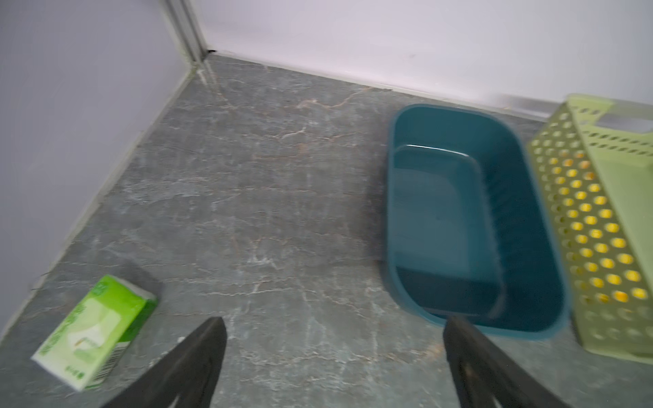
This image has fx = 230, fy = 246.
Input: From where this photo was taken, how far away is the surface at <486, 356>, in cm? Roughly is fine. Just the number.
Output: 7
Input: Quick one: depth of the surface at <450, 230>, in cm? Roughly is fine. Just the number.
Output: 29
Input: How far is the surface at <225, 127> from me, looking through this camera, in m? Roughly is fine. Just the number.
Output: 0.35
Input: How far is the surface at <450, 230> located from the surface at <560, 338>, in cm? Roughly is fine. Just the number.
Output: 15
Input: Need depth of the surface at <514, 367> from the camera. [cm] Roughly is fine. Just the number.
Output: 6
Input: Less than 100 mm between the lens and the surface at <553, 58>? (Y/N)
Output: N
